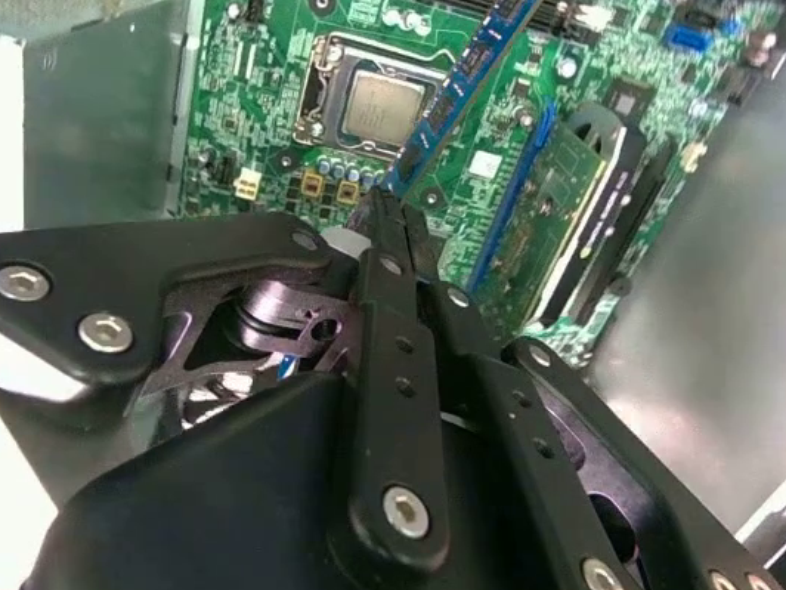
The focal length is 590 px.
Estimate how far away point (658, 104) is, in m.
0.270
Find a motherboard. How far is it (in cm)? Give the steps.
Position in the image: (342, 17)
Opposite edges: (193, 81), (707, 144)
Apparent size = sqrt((707 - 193)^2 + (144 - 81)^2) = 518 px
True size: about 24.5 cm
Depth = focal length * true size / apparent size = 590 * 24.5 / 518 = 27.9 cm
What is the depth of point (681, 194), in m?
0.295
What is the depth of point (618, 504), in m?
0.101
